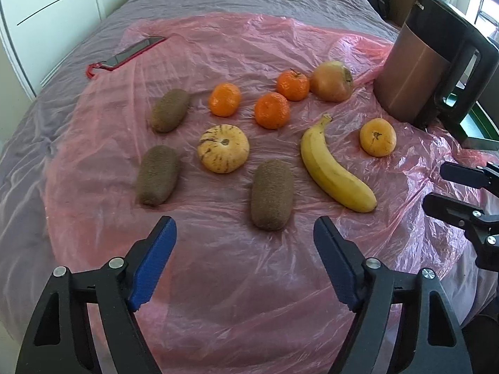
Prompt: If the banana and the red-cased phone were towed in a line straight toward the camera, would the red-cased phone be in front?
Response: No

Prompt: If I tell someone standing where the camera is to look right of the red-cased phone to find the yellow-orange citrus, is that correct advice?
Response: Yes

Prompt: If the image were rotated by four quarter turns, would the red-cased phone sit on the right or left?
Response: Left

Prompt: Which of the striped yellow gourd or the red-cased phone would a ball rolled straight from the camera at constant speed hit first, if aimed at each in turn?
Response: The striped yellow gourd

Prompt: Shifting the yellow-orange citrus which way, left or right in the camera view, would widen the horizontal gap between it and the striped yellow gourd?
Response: Right

